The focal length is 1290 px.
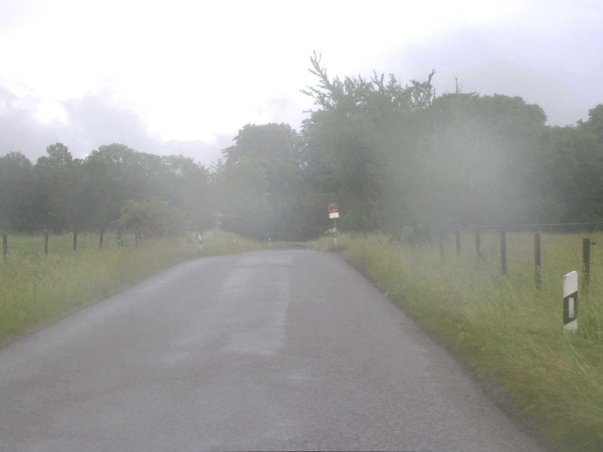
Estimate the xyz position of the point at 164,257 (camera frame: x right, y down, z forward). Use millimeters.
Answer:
(-3817, 871, 35922)

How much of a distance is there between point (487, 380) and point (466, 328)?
4.54m

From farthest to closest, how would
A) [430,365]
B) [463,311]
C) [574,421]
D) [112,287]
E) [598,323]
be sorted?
1. [112,287]
2. [463,311]
3. [430,365]
4. [598,323]
5. [574,421]

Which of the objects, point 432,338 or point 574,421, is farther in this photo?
point 432,338

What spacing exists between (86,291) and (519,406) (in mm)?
13041

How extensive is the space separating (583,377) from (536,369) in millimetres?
949

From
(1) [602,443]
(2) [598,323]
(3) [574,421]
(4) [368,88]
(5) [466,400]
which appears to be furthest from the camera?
(4) [368,88]

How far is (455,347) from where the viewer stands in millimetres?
15493

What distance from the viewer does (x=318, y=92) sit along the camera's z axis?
193 feet

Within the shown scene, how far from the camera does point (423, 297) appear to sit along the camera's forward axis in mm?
21118

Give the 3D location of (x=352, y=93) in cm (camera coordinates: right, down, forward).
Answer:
(221, -574, 5605)

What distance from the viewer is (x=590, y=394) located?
346 inches

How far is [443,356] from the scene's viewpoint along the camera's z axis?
45.2 feet

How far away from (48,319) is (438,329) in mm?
5463

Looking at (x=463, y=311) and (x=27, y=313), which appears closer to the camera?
(x=463, y=311)

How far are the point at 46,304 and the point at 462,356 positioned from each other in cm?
708

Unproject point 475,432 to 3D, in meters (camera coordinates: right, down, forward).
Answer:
(1.21, 1.43, 8.98)

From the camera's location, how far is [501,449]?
8.51 meters

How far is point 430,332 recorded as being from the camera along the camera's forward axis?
16.4 metres

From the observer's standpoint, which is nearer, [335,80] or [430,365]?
[430,365]

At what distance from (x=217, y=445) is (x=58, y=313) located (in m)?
11.4

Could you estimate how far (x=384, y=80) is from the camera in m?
56.8

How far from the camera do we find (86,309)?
2080cm
